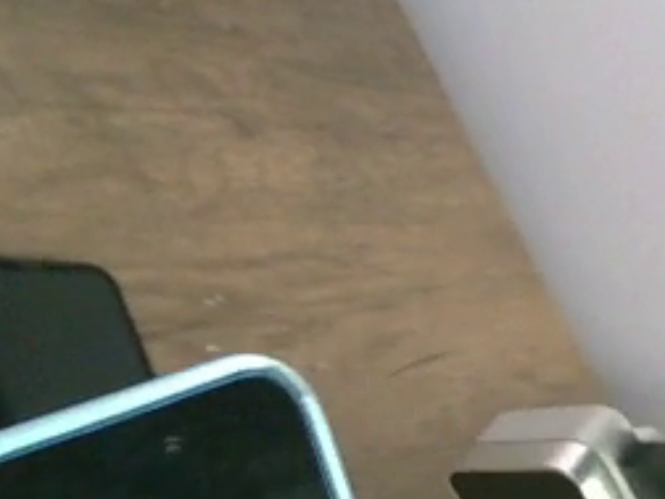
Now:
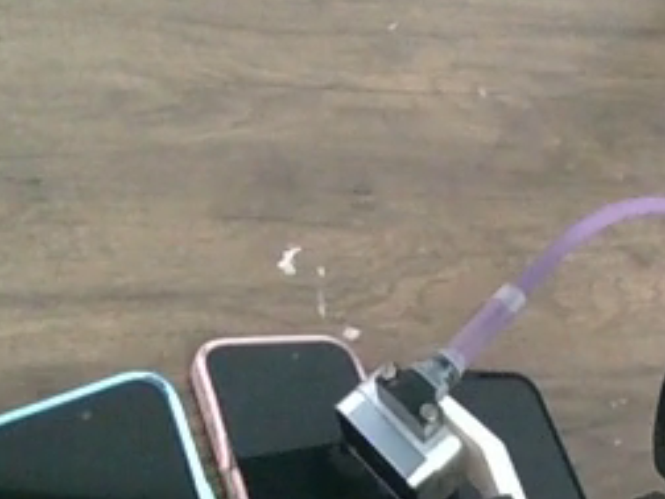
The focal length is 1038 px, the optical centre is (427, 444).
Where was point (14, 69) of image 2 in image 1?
out of view
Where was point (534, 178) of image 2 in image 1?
[120, 12]
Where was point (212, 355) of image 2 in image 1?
out of view
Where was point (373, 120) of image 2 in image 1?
out of view
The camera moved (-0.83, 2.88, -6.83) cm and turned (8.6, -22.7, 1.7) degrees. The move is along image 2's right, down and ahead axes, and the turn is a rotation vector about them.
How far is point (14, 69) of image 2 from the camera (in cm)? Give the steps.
Same point in image 1: out of view, so can't triangulate
Depth ~ 46.9 cm
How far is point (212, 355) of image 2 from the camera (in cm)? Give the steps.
Same point in image 1: out of view, so can't triangulate
Depth ~ 42.3 cm
